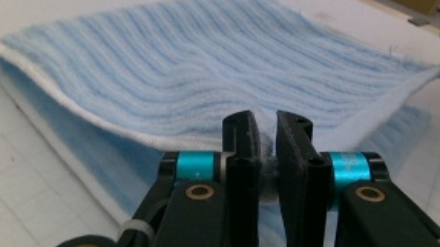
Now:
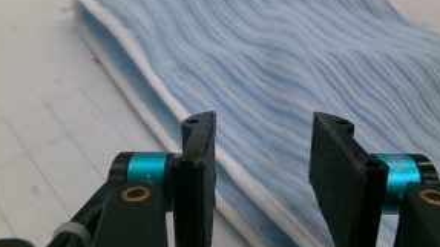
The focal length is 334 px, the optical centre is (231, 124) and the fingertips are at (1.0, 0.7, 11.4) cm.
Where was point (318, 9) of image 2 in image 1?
[233, 35]
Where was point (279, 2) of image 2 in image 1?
[196, 30]
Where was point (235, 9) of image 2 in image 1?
[150, 41]
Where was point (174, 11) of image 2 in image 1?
[86, 44]
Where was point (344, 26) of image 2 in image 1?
[257, 50]
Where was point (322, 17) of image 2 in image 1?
[236, 43]
